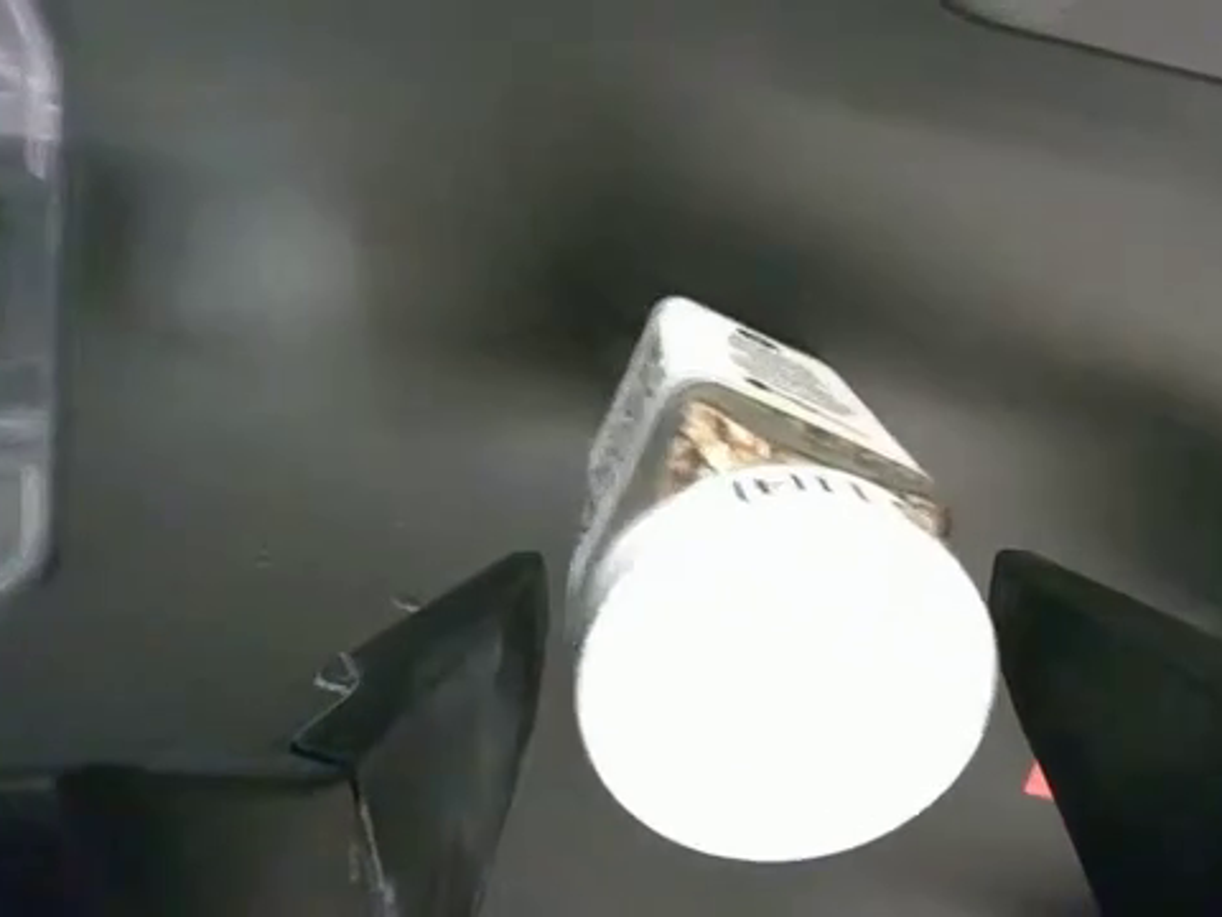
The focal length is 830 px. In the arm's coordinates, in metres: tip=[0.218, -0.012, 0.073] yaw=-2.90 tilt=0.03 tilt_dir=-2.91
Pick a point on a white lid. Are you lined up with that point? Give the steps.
White lid: at (793, 650)
Spot straight below the gripper: (795, 595)
Offset right in the picture ≈ -0.002 m
Offset up in the picture ≈ 0.004 m
Picture right, in the arm's axes = (cos(yaw), sin(yaw)) = (cos(-2.90), sin(-2.90)) = (-0.971, -0.239)
Picture up, in the arm's axes = (-sin(yaw), cos(yaw)) = (0.239, -0.971)
Move = offset right × picture right + offset up × picture up = -0.002 × (-0.971, -0.239) + 0.004 × (0.239, -0.971) = (0.003, -0.003) m
New position = tip + move = (0.218, -0.012) + (0.003, -0.003) = (0.221, -0.015) m
Distance to move = √(0.003² + (-0.003)²) = 0.004 m
Lined up (within 0.02 m)? 0.004 < 0.02, so yes
